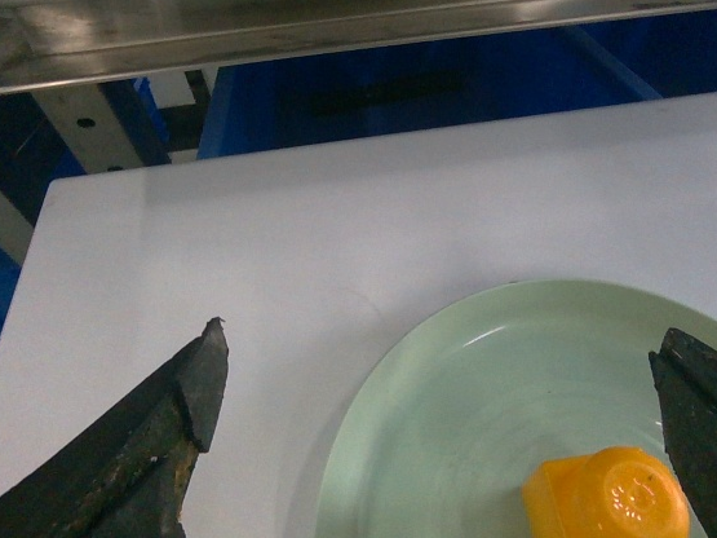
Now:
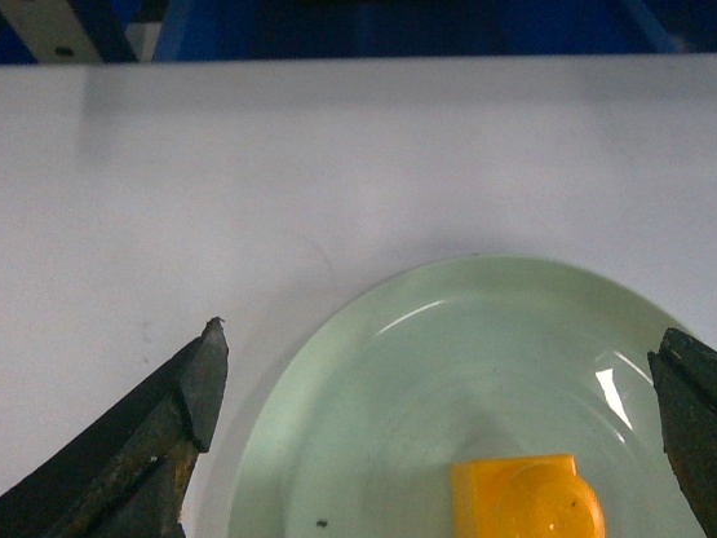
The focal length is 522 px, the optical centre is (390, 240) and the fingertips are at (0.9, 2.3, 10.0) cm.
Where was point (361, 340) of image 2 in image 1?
[416, 377]
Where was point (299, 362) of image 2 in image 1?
[360, 402]
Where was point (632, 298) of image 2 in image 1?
[674, 307]
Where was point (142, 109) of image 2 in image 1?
[194, 197]
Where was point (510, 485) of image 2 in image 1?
[585, 472]
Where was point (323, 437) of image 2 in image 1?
[392, 475]
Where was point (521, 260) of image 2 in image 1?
[557, 282]
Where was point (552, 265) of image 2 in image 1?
[588, 283]
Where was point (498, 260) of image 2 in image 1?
[535, 285]
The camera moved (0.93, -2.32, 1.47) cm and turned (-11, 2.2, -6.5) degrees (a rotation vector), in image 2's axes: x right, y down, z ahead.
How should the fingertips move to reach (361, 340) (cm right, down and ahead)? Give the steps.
In image 1: (416, 377)
Lens distortion: small
Without the rotation = (416, 377) rotated by (11, -2.2, 6.5) degrees = (386, 275)
Parallax in y = 275 − 340 = -65 px
Pixels from centre = 275 − 240 = 35 px
Depth = (focal length × move down − pixels from centre × move ahead) / parallax = (522 × (-2.32) − 35 × 1.47) / (-65) = (-1211.04 − 51.45) / (-65) = -1262.49 / (-65) = 19.4 cm
Right of the camera = (x − centre x) × depth / focal length = (361 − 390) × 19.4 / 522 = -1.1 cm
Down from the camera = (y − centre y) × depth / focal length = (340 − 240) × 19.4 / 522 = 3.7 cm
Offset = (right, down, depth) − fingertips = (-1.1, 3.7, 19.4) − (0.9, 2.3, 10.0) = (-2.0, 1.4, 9.4) cm
Would closing now pinch that exact spot? no
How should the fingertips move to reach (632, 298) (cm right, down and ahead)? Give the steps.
In image 1: (674, 307)
Lens distortion: small
Without the rotation = (674, 307) rotated by (11, -2.2, 6.5) degrees = (642, 236)
Parallax in y = 236 − 298 = -62 px
Pixels from centre = 236 − 240 = -4 px
Depth = (focal length × move down − pixels from centre × move ahead) / parallax = (522 × (-2.32) − (-4) × 1.47) / (-62) = (-1211.04 − (-5.88)) / (-62) = -1205.16 / (-62) = 19.4 cm
Right of the camera = (x − centre x) × depth / focal length = (632 − 390) × 19.4 / 522 = 9.0 cm
Down from the camera = (y − centre y) × depth / focal length = (298 − 240) × 19.4 / 522 = 2.2 cm
Offset = (right, down, depth) − fingertips = (9.0, 2.2, 19.4) − (0.9, 2.3, 10.0) = (8.1, -0.1, 9.4) cm
Would closing now pinch that exact spot? no
